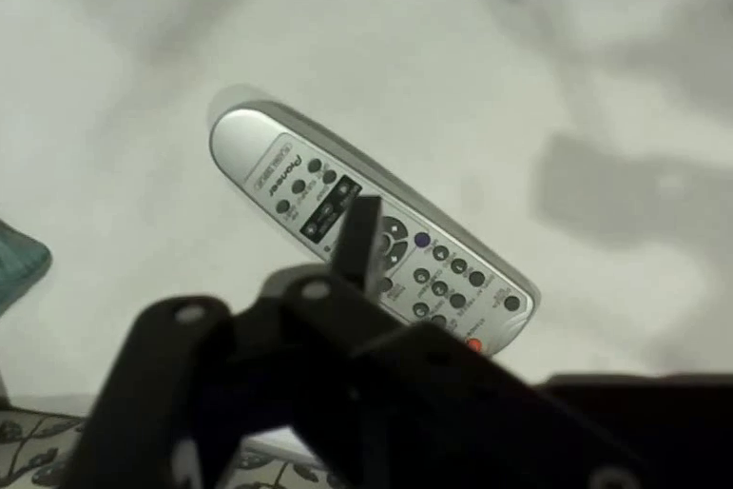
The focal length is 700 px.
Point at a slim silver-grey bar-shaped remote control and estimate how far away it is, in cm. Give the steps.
Position in the image: (446, 266)
Opposite edges: (218, 109), (513, 339)
Apparent size = √((513 − 218)² + (339 − 109)²) = 374 px
Physical size ≈ 17.5 cm
Distance = focal length × physical size ÷ apparent size = 700 × 17.5 ÷ 374 = 32.8 cm
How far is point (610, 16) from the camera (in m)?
0.301
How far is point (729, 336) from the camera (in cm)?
33.9
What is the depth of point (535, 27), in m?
0.304
